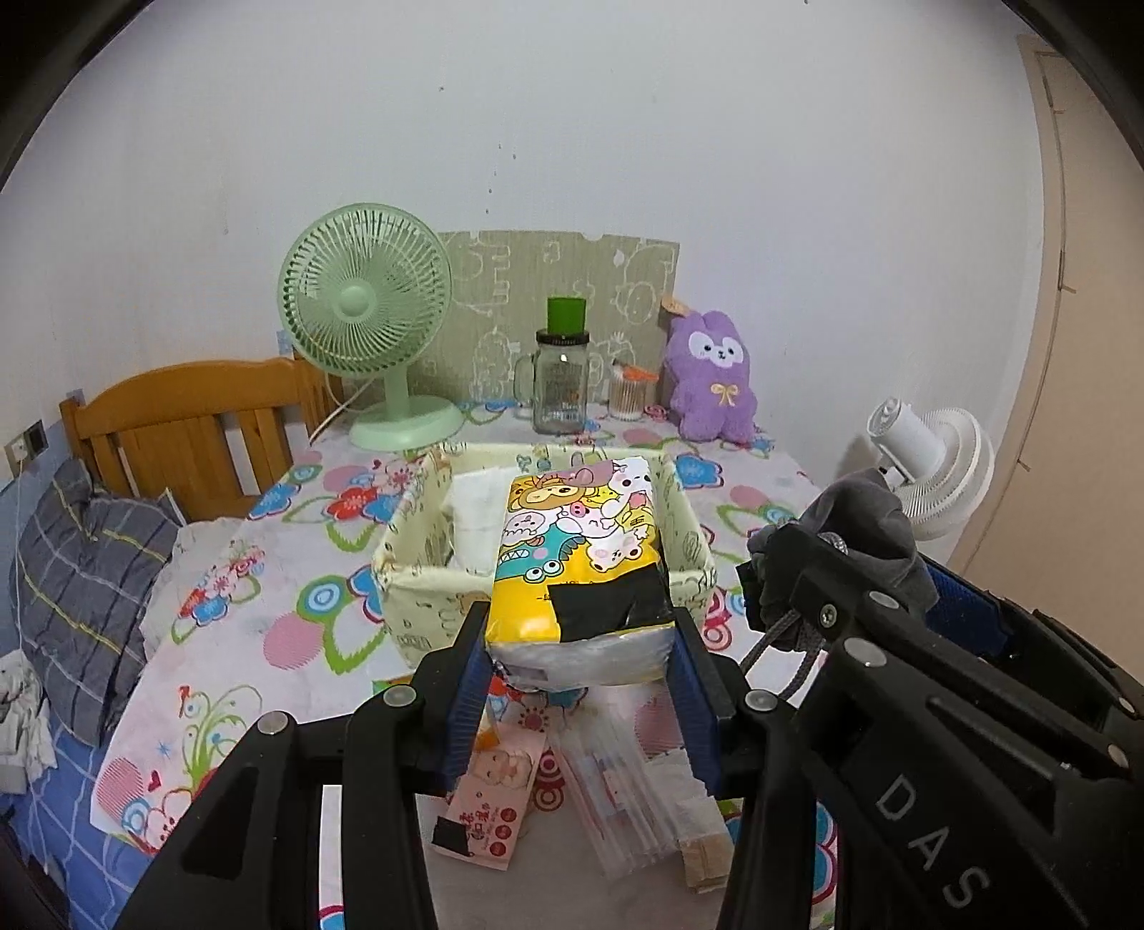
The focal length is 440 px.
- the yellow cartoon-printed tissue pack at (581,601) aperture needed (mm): 46
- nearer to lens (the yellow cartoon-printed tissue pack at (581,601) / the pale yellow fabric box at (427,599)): yellow cartoon-printed tissue pack
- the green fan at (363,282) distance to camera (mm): 393
